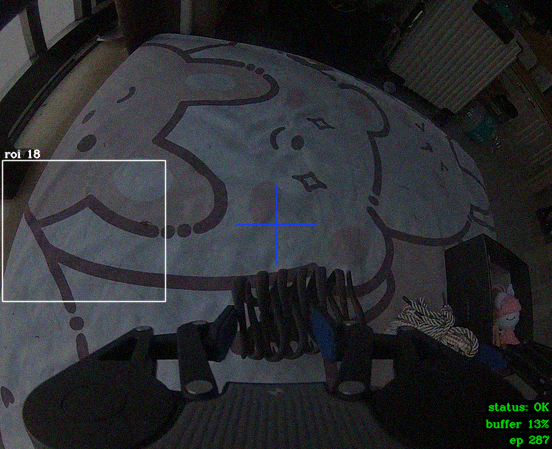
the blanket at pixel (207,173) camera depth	9.1 inches
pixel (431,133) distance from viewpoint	15.0 inches
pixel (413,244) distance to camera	11.0 inches
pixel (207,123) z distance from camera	9.9 inches
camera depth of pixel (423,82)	25.1 inches
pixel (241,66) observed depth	11.5 inches
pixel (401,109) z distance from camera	14.4 inches
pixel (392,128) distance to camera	13.6 inches
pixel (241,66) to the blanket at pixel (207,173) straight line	7.8 inches
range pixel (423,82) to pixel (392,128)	23.3 inches
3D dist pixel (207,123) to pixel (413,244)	10.9 inches
